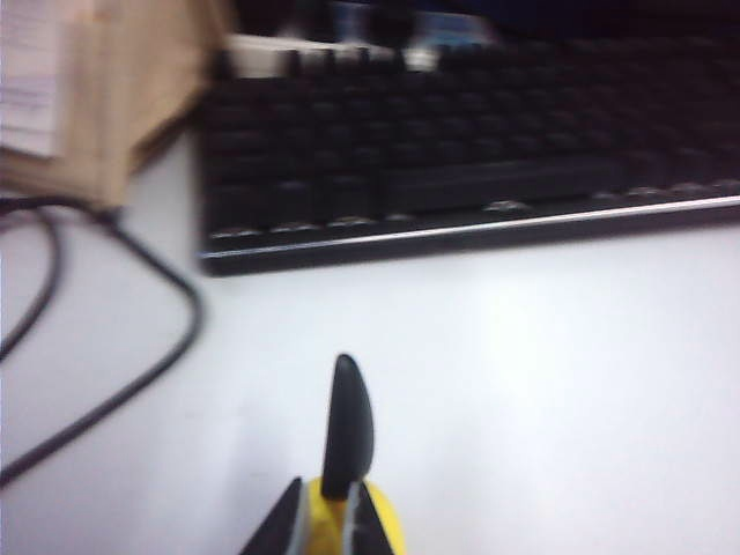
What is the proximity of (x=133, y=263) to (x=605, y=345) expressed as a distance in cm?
19.7

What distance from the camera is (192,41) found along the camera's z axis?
261mm

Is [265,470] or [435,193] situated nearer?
[265,470]

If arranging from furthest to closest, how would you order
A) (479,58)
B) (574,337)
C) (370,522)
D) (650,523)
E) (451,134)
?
1. (479,58)
2. (451,134)
3. (574,337)
4. (650,523)
5. (370,522)

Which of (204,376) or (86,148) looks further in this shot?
(86,148)

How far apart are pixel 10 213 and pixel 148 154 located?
66mm

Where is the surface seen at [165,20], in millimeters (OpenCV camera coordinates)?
(-94, -114, 233)

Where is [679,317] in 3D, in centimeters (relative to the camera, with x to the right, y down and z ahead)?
(12.8, 1.6, 22.5)

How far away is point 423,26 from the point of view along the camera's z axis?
0.352 m

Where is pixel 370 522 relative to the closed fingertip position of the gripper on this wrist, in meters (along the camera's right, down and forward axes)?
(0.008, 0.000, -0.013)

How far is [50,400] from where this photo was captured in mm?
174

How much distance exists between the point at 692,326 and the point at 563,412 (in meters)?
0.080

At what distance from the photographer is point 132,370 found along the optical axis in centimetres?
18.5

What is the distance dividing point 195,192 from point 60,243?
0.208ft

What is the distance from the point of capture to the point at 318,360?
0.194 metres

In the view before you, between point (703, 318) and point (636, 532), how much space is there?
0.357ft

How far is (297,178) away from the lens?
0.722 ft

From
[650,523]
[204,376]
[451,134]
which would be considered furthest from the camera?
[451,134]

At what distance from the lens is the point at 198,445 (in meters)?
0.167

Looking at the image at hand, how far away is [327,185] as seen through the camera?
8.60 inches

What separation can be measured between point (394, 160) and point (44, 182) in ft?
0.505

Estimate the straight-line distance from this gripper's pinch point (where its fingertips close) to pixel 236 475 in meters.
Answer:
0.078

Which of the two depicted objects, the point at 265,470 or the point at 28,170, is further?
the point at 28,170

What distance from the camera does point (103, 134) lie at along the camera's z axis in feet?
0.723

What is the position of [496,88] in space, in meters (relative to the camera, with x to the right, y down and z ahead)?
(0.061, -0.099, 0.274)

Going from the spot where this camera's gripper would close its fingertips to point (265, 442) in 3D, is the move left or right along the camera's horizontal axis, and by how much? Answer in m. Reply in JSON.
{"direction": "left", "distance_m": 0.028}

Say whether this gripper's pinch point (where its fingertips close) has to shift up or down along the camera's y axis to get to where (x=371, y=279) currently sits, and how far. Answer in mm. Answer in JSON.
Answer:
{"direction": "up", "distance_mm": 38}
